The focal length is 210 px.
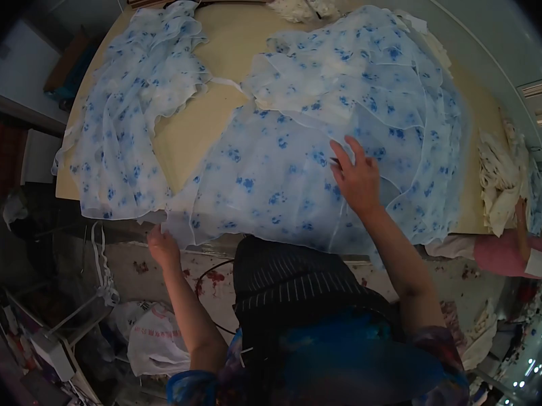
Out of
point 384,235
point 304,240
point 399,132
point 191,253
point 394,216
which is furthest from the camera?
point 191,253

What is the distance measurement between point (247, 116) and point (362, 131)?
309mm

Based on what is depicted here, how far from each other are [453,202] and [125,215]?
115.0cm

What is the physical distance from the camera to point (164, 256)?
1.376 ft

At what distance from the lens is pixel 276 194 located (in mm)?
499

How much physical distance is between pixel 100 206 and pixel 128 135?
0.250 m

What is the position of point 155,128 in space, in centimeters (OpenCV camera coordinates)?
(-35.6, -23.2, 54.4)

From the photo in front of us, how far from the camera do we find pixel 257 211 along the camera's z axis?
51.5cm

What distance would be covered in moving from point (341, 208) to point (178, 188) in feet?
1.436

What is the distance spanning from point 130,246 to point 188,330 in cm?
115.9

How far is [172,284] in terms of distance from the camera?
1.300ft

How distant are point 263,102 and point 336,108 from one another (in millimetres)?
200

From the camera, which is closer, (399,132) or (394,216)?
(399,132)

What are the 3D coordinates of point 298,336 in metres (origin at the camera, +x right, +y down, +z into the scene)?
(0.032, 0.154, 0.203)

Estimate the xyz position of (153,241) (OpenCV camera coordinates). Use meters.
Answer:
(-0.292, 0.092, 0.449)

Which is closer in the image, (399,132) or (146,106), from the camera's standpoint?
(399,132)

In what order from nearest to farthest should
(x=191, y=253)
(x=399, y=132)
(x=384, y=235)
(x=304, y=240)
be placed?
(x=384, y=235), (x=399, y=132), (x=304, y=240), (x=191, y=253)

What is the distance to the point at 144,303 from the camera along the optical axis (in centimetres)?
115.2

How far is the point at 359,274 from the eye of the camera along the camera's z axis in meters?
1.326

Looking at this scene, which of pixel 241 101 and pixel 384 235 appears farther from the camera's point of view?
pixel 241 101

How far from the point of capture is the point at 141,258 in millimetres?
1202

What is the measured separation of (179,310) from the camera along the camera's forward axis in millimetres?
376

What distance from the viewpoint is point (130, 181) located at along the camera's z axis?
1.729 feet
